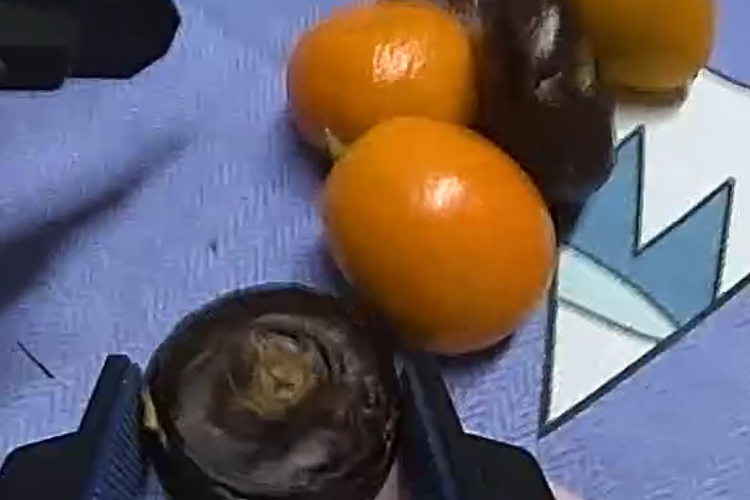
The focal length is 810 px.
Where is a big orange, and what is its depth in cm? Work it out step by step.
Pixel: (439, 225)
Edges: (353, 143), (525, 316)
Size in pixels = sqrt((525 - 353)^2 + (316 - 143)^2) = 244 px
Actual size ≈ 3.9 cm
Distance from the camera = focal length * actual size / size in pixels = 810 * 3.9 / 244 = 12.9 cm
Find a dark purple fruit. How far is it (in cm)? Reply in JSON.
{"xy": [271, 392], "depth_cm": 11.5}
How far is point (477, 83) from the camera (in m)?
0.144
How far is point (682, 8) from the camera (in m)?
0.154
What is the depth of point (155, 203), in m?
0.161
